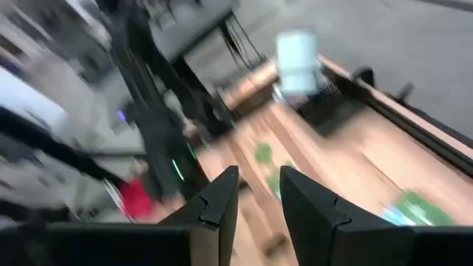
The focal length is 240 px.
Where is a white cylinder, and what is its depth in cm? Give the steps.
Pixel: (296, 41)
Edges: (296, 30), (299, 94)
Apparent size = √((299 - 296)² + (94 - 30)²) = 64 px
Actual size ≈ 15.5 cm
Depth = focal length · actual size / apparent size = 240 · 15.5 / 64 = 58.1 cm
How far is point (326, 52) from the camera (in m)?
2.042
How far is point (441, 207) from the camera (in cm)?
40.7
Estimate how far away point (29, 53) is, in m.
3.864
